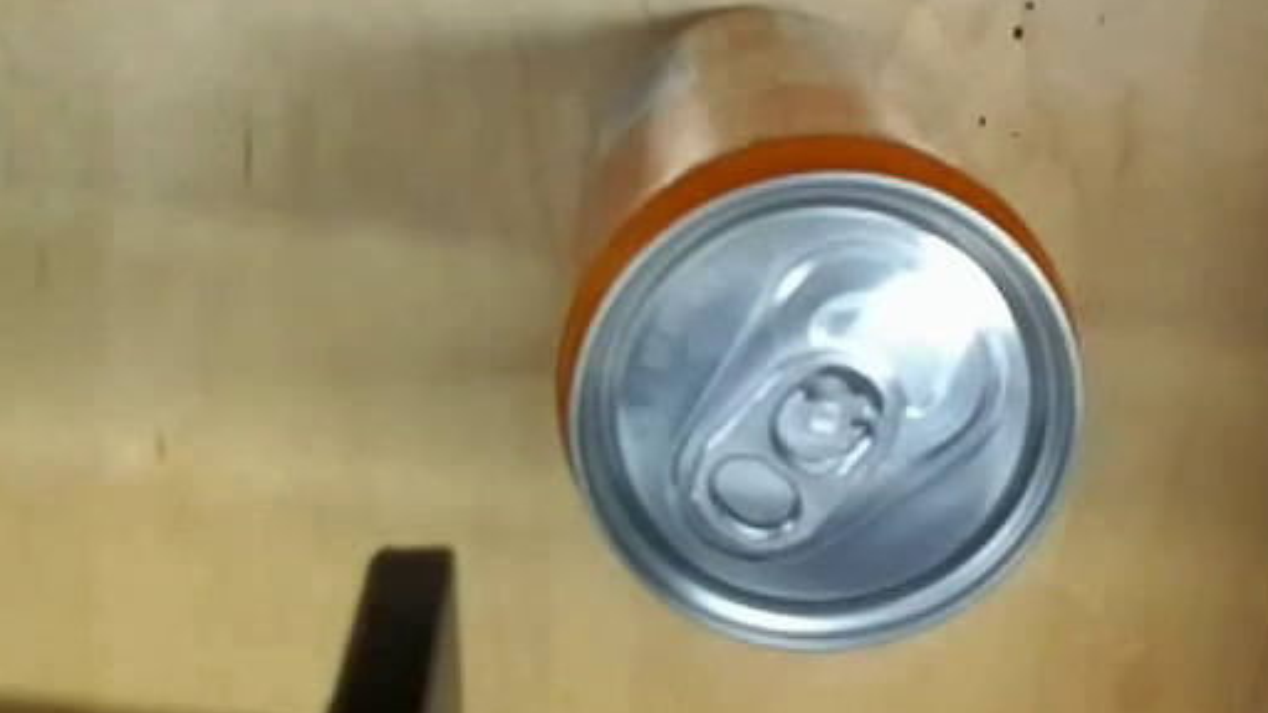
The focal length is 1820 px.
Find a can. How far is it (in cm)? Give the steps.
Pixel: (816, 347)
Opposite edges: (607, 538), (970, 176)
Apparent size = √((970 - 607)² + (538 - 176)²) = 513 px
Actual size ≈ 5.4 cm
Depth = focal length × actual size / apparent size = 1820 × 5.4 / 513 = 19.2 cm
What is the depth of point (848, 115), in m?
0.198
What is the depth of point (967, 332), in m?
0.190
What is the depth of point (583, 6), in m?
0.279
